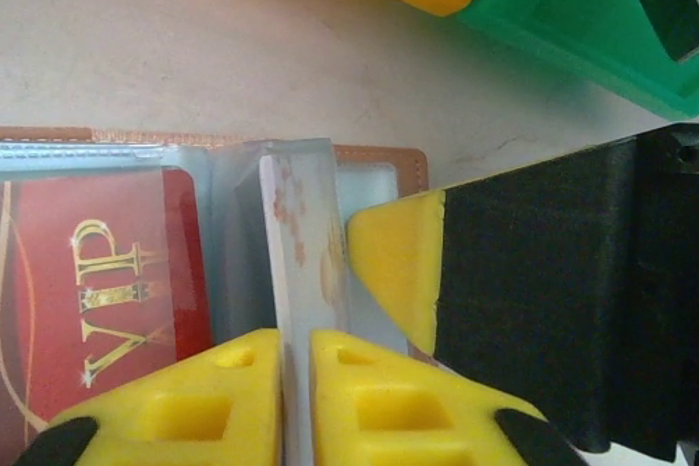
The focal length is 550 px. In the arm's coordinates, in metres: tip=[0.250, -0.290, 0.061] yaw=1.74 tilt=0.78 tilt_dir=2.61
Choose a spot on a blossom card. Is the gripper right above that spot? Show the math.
Blossom card: at (297, 224)
Where the gripper would land: (226, 331)
Offset right in the image ~ 0.007 m
Offset up in the image ~ 0.022 m
Image right, in the arm's axes = (cos(yaw), sin(yaw)) = (cos(1.74), sin(1.74)) = (-0.168, 0.986)
Image up, in the arm's axes = (-sin(yaw), cos(yaw)) = (-0.986, -0.168)
Move = offset right * image right + offset up * image up = 0.007 * (-0.168, 0.986) + 0.022 * (-0.986, -0.168) = (-0.023, 0.003) m
Target = tip + move = (0.250, -0.290) + (-0.023, 0.003) = (0.227, -0.287) m
Length of the move = sqrt((-0.023)**2 + 0.003**2) = 0.023 m
Lined up (within 0.02 m)? 0.023 >= 0.02, so no
